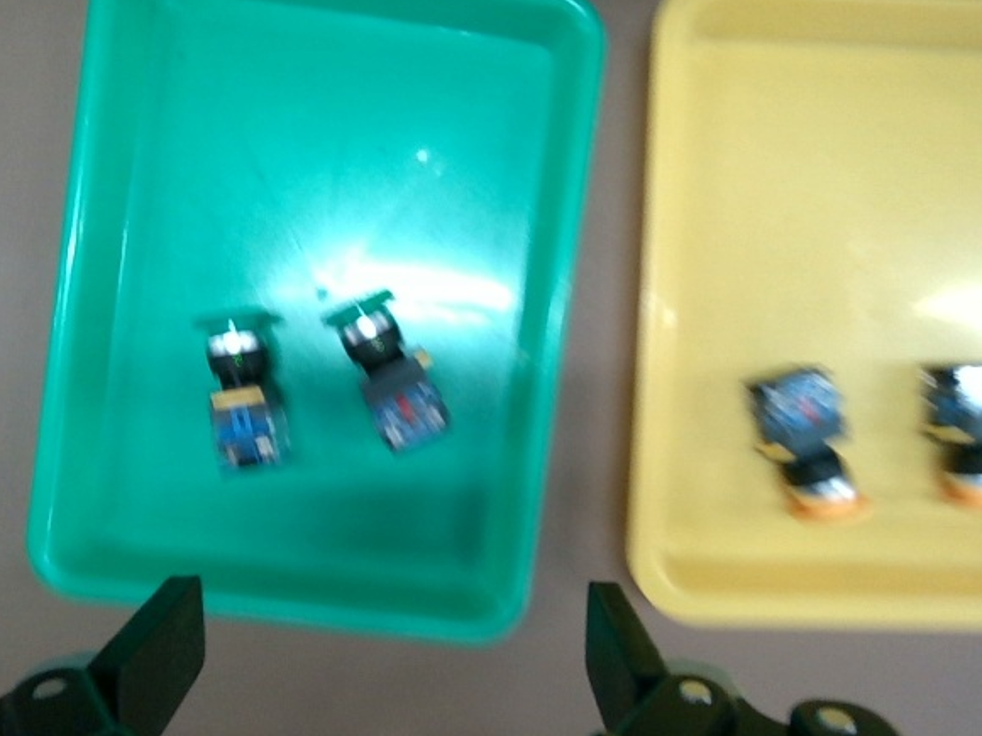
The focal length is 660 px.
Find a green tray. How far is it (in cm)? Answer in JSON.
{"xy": [320, 105], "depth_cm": 34.5}
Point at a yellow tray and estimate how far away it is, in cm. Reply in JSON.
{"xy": [813, 170], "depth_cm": 35.6}
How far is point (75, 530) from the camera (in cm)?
33.8
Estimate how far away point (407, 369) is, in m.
0.32
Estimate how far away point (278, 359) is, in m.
0.35
